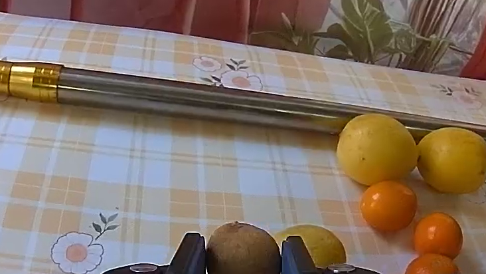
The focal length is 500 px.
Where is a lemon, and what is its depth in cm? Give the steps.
Location: (376, 147)
Opposite edges: (368, 114), (382, 181)
Span in pixels = sqrt((382 - 368)^2 + (181 - 114)^2) = 68 px
Physical span ≈ 5.0 cm
Distance from the camera = focal length * physical span / span in pixels = 500 * 5.0 / 68 = 36.8 cm
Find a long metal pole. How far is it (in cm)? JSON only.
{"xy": [36, 82], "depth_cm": 35.5}
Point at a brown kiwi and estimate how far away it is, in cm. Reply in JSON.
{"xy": [243, 259], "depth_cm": 13.7}
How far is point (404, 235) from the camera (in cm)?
33.9
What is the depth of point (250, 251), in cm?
13.8
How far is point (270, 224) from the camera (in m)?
0.325
